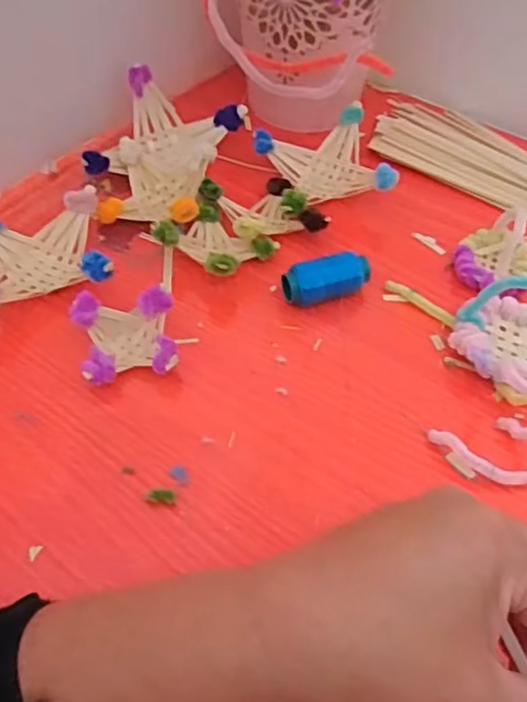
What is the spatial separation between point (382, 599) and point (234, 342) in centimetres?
22.4

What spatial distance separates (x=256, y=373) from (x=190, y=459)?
68 millimetres

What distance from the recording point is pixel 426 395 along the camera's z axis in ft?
1.191

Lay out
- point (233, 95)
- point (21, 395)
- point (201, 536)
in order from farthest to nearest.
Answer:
point (233, 95), point (21, 395), point (201, 536)

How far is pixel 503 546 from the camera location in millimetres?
190

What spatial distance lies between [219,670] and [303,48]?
0.427 metres

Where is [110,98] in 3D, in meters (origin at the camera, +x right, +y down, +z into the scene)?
(-0.120, -0.197, 0.510)

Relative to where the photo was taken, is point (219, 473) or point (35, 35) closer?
point (219, 473)

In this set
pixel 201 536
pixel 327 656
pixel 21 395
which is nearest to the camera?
pixel 327 656

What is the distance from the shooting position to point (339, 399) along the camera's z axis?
358mm

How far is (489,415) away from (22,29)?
0.394 meters

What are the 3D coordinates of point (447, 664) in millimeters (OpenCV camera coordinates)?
(55, 93, 178)

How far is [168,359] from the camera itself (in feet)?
1.164

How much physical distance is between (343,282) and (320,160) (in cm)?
13.9

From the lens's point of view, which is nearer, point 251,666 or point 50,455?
point 251,666

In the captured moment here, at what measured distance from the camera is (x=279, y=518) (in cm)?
31.1

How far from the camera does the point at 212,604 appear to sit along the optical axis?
189 mm

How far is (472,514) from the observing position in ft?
0.659

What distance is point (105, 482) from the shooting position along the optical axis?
1.051 feet

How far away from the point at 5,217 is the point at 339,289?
236 mm

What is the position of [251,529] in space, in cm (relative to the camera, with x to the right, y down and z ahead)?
(-0.6, 9.0, 30.6)

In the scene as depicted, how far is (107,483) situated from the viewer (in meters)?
0.320

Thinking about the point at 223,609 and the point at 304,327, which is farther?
the point at 304,327
